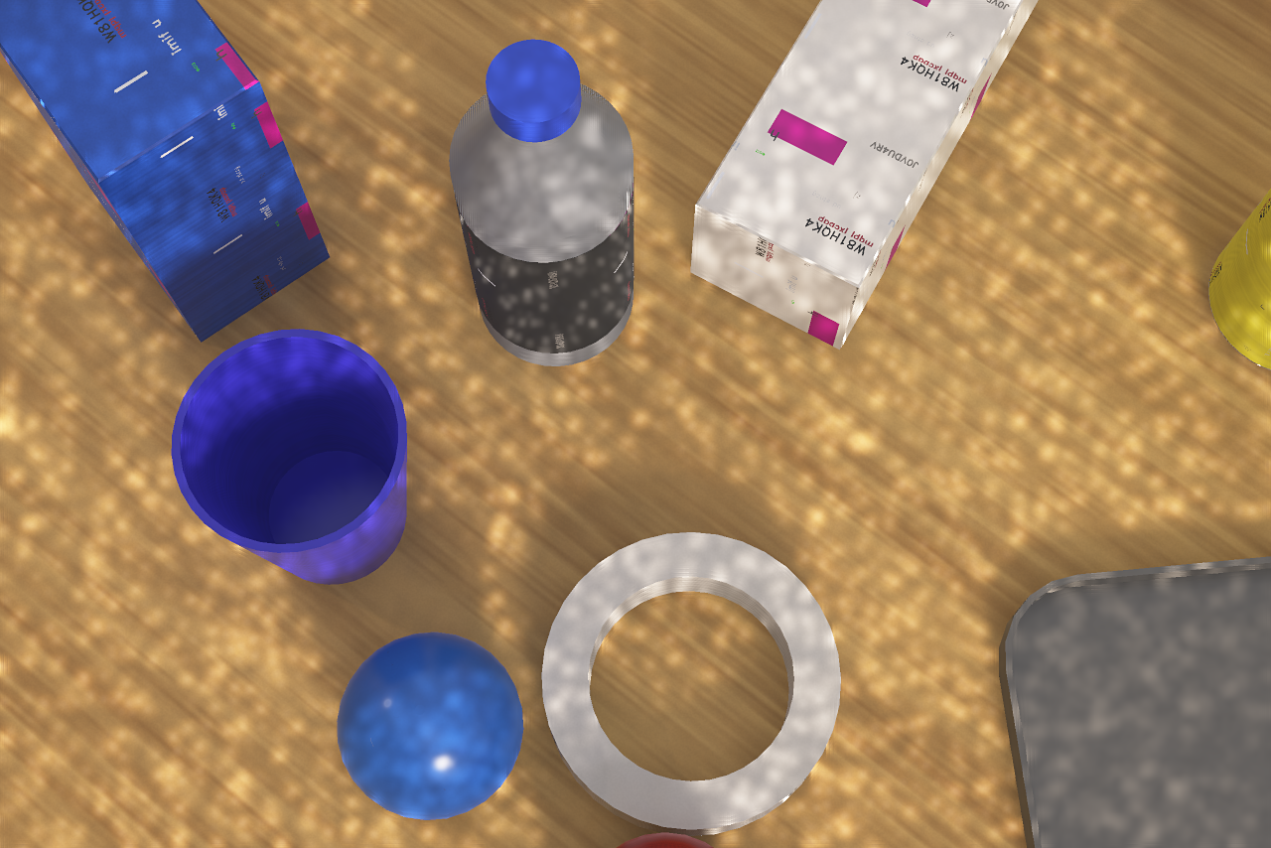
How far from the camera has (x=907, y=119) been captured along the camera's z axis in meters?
0.678

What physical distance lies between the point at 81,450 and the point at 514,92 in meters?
0.260

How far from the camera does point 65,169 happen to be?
744mm

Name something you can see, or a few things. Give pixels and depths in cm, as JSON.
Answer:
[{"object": "bottle", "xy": [546, 207], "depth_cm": 59.2}]

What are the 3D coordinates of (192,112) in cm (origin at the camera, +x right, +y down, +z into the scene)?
(-14.8, -10.4, 58.8)

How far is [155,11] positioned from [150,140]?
4.9 cm

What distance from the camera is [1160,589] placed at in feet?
2.244

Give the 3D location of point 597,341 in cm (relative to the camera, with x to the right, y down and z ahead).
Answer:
(-1.5, -3.3, 70.3)

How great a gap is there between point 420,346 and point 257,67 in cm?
14.9

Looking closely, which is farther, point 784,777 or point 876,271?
point 876,271

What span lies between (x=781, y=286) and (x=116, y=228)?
27.8cm

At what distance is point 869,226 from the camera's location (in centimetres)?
66.4

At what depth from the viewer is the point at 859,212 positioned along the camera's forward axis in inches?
26.21

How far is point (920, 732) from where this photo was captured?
66.9cm

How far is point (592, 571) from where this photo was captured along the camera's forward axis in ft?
2.180

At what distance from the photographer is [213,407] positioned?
0.625 meters

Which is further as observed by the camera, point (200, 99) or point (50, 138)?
point (50, 138)

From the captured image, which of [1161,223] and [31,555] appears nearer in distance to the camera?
[31,555]
